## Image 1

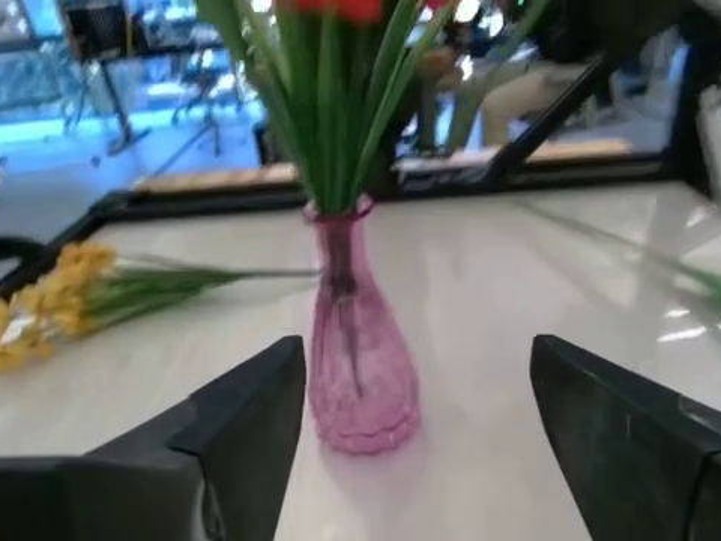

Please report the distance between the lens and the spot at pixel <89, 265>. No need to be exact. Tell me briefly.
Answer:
451 millimetres, roughly.
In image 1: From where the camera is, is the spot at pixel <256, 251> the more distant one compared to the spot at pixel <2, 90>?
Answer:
no
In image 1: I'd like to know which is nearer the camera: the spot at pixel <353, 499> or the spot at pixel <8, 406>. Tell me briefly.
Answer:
Closer: the spot at pixel <353, 499>
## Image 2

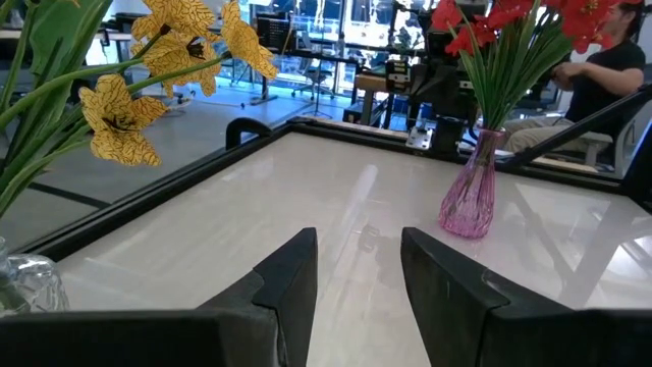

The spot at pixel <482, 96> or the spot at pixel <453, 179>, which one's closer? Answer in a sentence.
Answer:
The nearer one is the spot at pixel <482, 96>.
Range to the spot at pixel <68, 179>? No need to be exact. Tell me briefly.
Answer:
Around 2139 millimetres.
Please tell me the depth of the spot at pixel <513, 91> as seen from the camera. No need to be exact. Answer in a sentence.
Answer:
It's 340 millimetres away.
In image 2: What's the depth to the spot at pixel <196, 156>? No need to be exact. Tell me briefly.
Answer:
2672 millimetres, roughly.
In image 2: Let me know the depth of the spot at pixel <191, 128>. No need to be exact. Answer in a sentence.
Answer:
It's about 3269 millimetres away.
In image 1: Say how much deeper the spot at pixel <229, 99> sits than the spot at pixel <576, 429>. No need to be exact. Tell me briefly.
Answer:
Something like 3962 millimetres.
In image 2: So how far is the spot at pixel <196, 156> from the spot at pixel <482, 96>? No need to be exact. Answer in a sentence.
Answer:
I get 2631 millimetres.
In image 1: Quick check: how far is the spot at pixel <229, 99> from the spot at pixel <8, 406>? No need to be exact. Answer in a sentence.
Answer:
I get 4074 millimetres.
